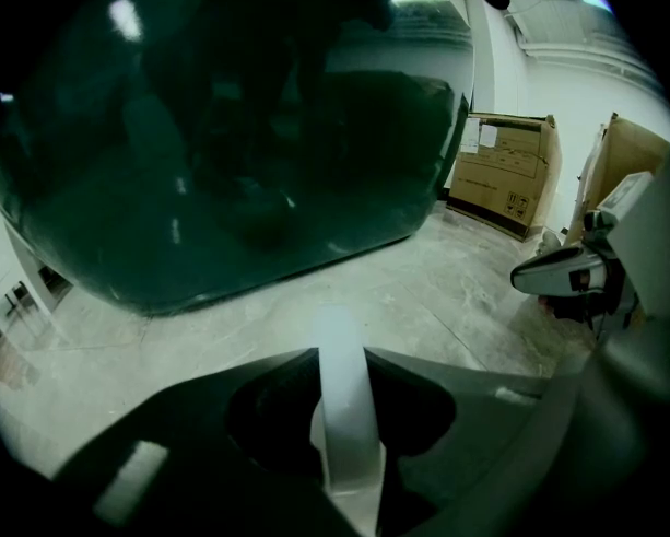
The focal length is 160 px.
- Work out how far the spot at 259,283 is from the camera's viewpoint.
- 21.9 cm
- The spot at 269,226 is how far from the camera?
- 16.9 cm
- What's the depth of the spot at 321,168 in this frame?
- 15.5 cm
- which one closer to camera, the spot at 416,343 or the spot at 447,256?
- the spot at 416,343
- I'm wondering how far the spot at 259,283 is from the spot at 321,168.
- 16.7 cm
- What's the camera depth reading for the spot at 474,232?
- 49.2 cm
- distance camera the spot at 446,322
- 18.8 cm
